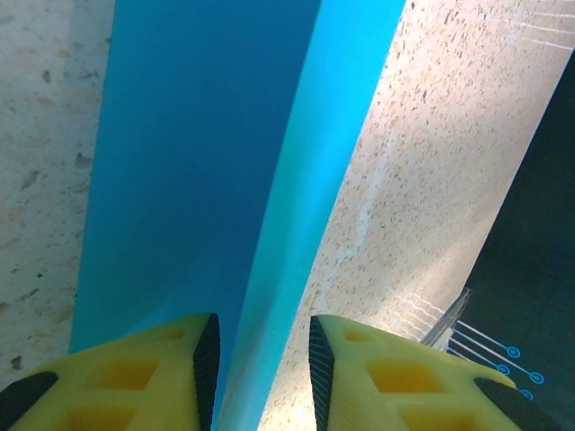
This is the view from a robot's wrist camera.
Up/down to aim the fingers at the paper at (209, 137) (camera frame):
Up.
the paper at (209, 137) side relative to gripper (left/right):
Left.
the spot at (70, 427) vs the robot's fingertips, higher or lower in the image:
Lower.
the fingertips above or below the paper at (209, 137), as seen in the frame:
Below.
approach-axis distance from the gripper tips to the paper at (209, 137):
1.0 cm.
